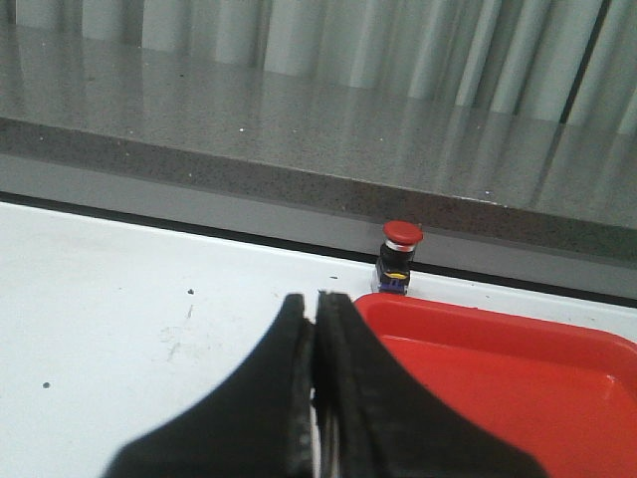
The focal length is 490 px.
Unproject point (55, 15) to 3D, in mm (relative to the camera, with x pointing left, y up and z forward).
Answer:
(585, 446, 1089)

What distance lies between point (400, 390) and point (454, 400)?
1.074ft

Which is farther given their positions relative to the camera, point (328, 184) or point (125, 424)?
point (328, 184)

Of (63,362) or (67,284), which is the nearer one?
(63,362)

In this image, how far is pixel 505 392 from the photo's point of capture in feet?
1.280

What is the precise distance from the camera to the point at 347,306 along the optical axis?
0.111 metres

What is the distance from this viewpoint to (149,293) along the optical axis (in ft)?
1.435

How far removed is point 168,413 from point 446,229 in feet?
1.126

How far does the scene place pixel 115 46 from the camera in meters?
1.071

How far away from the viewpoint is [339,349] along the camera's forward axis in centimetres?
9.1

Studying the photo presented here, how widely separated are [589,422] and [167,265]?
38.9 cm

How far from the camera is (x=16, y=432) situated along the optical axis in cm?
28.9

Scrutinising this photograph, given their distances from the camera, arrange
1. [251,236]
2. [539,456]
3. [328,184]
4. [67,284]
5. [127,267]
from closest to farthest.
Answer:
[539,456]
[67,284]
[127,267]
[328,184]
[251,236]

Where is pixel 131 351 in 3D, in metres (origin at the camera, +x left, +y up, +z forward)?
(0.140, -0.100, 0.368)

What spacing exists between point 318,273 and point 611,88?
2.953 feet

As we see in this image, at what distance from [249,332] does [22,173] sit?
1.098ft

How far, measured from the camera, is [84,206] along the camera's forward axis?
0.566 m

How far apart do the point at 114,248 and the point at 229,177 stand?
13.6cm

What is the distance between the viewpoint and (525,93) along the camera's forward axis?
110.7cm

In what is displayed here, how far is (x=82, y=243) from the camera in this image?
49.7 cm

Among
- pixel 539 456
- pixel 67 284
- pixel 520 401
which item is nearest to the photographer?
pixel 539 456

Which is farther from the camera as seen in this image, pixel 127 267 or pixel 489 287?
pixel 489 287

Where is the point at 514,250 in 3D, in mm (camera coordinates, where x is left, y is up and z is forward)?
(-217, -37, 546)
